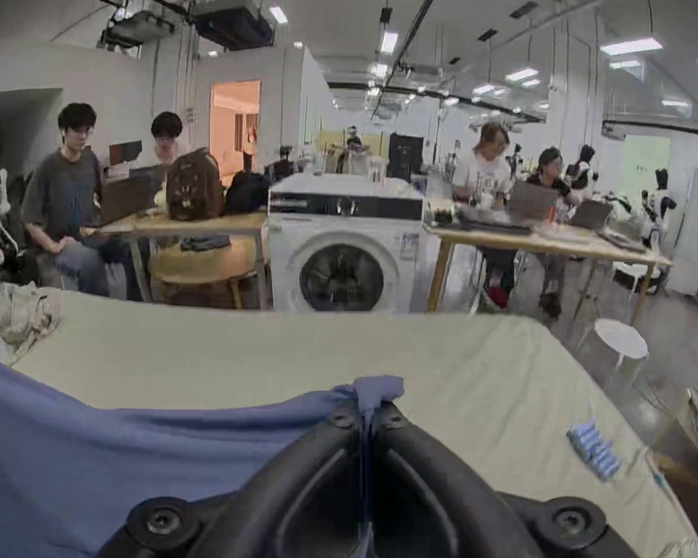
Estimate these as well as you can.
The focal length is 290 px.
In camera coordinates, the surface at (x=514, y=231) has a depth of 1.07 m.
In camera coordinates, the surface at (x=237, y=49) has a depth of 4.35 m.
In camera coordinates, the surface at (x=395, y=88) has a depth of 6.29 m.
